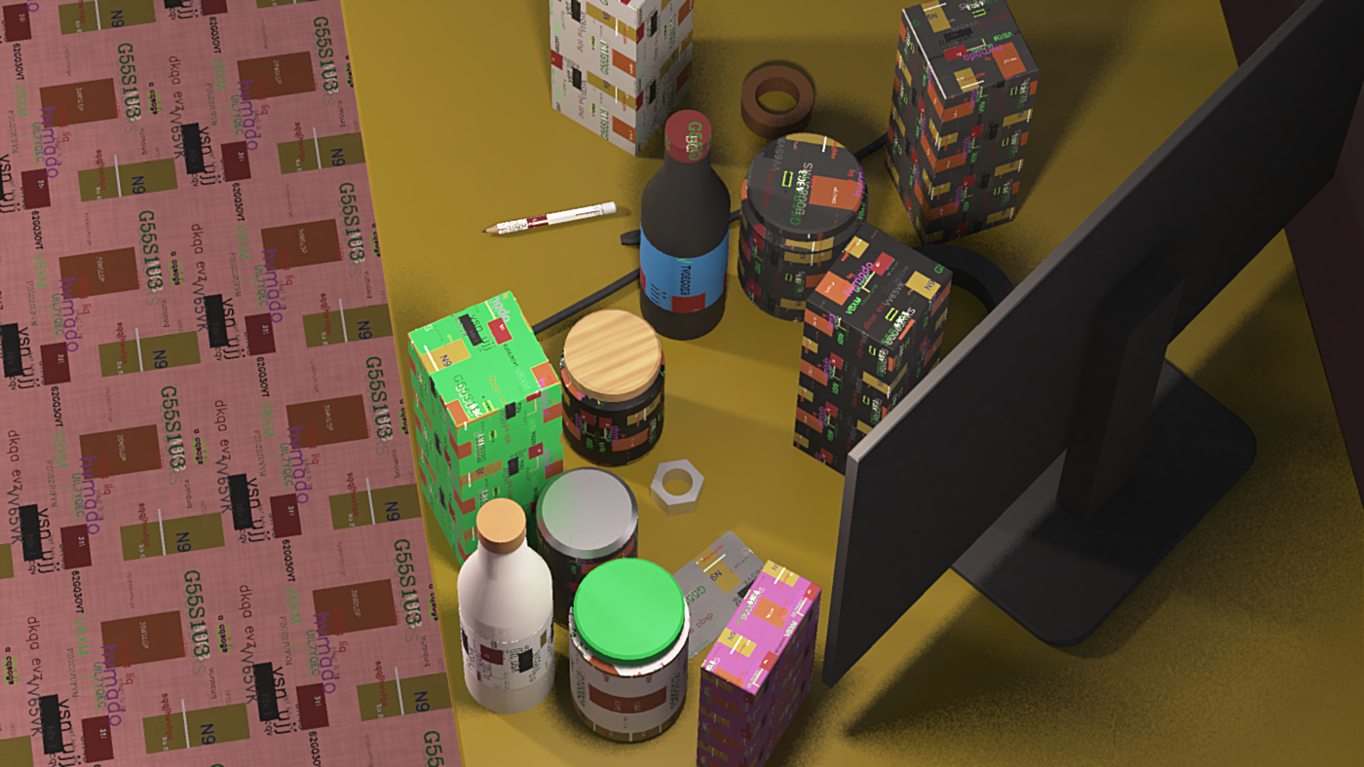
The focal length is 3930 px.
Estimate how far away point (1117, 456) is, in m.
2.611
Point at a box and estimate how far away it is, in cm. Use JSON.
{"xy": [484, 417], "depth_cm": 245.5}
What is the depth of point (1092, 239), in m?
2.323
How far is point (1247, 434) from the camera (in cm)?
269.6
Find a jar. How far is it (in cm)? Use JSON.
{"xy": [612, 387], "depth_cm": 259.5}
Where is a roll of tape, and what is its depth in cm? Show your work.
Position in the image: (776, 83)
Endpoints: (741, 102), (813, 102)
Size in pixels = 813 - 741 = 72 px
Real size ~ 5.1 cm
Distance = focal length * real size / size in pixels = 3930 * 5.1 / 72 = 278.4 cm
